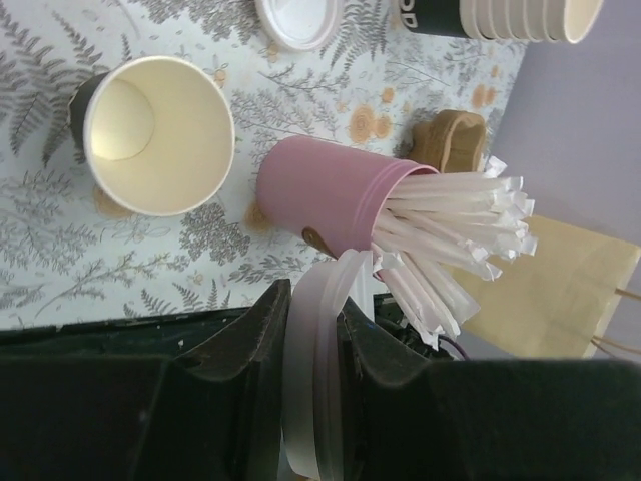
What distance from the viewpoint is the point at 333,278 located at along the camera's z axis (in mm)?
141

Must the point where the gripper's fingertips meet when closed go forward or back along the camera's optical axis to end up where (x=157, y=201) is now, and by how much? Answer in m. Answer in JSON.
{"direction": "forward", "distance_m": 0.096}

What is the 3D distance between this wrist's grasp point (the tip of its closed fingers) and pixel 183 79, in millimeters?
163

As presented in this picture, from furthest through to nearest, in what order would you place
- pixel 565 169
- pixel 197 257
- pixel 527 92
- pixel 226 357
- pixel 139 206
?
pixel 527 92 → pixel 565 169 → pixel 197 257 → pixel 139 206 → pixel 226 357

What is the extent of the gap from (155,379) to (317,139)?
1.289ft

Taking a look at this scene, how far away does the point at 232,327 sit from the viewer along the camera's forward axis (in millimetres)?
97

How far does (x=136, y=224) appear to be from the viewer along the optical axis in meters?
0.34

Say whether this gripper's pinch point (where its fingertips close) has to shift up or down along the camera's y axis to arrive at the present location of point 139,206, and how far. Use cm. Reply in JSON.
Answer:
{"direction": "up", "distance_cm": 4.0}

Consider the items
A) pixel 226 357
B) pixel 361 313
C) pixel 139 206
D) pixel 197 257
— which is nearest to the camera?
pixel 226 357

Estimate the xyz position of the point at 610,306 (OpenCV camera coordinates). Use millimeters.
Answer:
(410, 85, 535)

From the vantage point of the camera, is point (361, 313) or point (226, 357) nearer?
point (226, 357)

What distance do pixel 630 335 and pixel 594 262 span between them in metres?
0.18

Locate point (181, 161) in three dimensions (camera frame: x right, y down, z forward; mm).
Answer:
(-93, -58, 278)

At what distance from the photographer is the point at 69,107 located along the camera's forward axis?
0.28 m

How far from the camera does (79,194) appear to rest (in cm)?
30.0

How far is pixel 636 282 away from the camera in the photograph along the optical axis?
61.3 cm

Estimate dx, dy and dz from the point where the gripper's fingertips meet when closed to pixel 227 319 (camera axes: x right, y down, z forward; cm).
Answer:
(-9.5, 6.7, 29.8)

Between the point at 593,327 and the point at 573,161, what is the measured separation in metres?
0.31

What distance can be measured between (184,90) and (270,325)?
0.665 feet

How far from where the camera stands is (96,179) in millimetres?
205

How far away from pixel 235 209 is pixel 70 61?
0.18 meters

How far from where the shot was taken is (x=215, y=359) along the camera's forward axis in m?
0.07

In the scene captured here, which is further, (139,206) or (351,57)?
(351,57)

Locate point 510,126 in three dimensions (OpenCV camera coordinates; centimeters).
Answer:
(38.0, -22.5, 74.9)

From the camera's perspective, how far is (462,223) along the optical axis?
1.090ft

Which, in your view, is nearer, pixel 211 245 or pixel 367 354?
pixel 367 354

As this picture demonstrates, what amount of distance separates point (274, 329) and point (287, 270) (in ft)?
1.26
